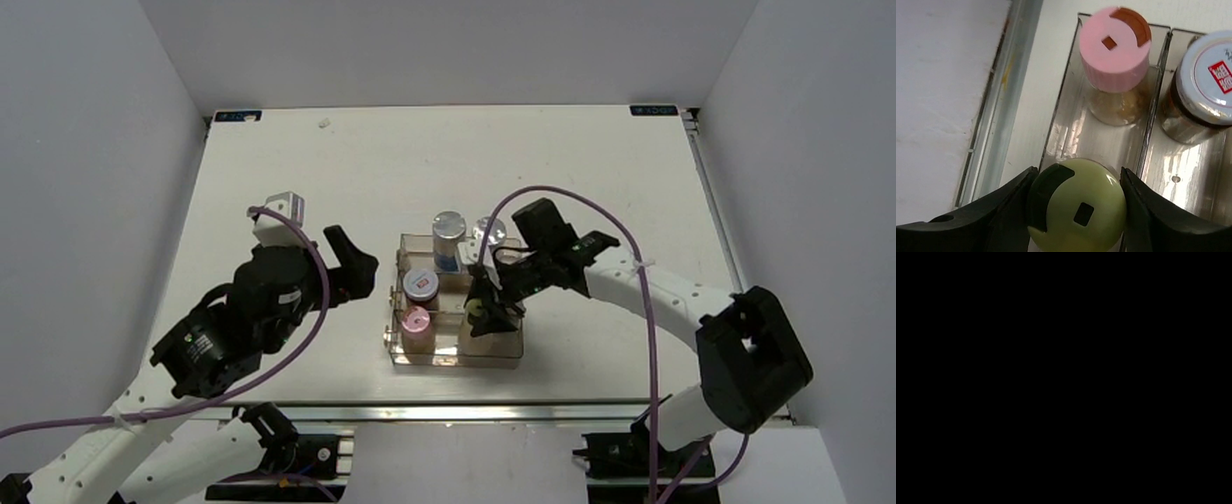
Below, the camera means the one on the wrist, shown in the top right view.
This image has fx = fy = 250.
Query: Does the yellow-green-capped bottle @ (1078, 210) lie closer than 70 mm to the tips of the claw?
Result: yes
